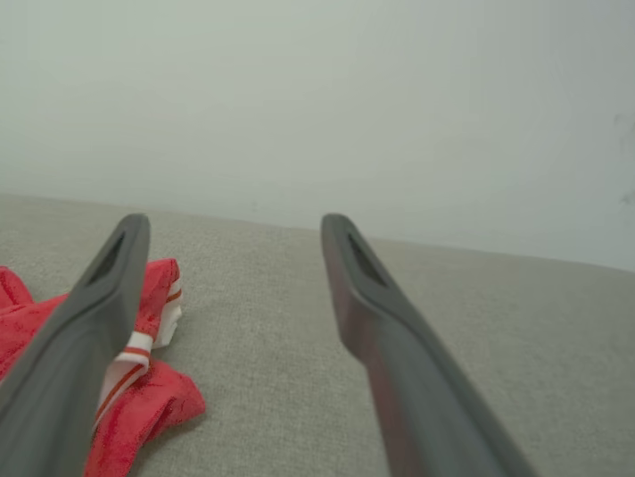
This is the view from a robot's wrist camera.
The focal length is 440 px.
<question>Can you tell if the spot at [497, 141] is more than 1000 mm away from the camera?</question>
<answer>No.</answer>
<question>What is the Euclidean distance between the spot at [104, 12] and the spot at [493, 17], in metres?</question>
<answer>Approximately 0.468 m.</answer>
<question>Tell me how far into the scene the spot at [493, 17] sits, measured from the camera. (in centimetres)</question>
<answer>Approximately 50.8 cm.</answer>
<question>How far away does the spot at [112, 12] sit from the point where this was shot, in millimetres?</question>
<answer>Approximately 502 mm.</answer>
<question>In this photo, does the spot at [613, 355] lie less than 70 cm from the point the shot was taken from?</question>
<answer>Yes.</answer>
